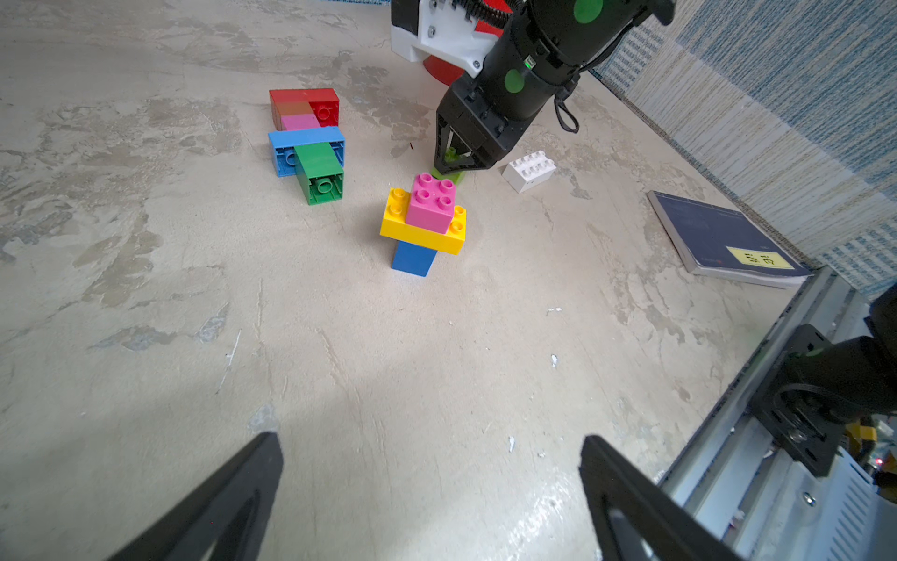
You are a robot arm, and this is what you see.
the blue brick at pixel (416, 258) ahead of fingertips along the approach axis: 17 cm
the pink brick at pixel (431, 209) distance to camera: 21 cm
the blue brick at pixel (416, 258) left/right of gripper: left
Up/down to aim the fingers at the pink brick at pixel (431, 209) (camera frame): up
